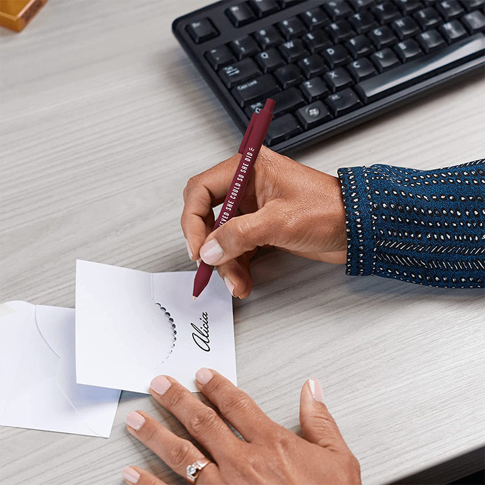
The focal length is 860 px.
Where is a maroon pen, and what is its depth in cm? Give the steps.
Position in the image: (239, 180)
Edge pixels: (194, 298), (268, 98)
Span in the image = √((268 - 194)² + (298 - 98)²) = 213 px
Actual span ≈ 13.9 cm
Depth = focal length × actual span / span in the image = 860 × 13.9 / 213 = 56.1 cm
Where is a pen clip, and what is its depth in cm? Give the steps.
Position in the image: (247, 133)
Edge pixels: (239, 153), (255, 113)
Span in the image = √((255 - 239)² + (153 - 113)²) = 43 px
Actual span ≈ 2.8 cm
Depth = focal length × actual span / span in the image = 860 × 2.8 / 43 = 56.0 cm
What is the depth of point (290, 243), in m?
0.563
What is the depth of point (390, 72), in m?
0.634
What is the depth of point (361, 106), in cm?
62.5
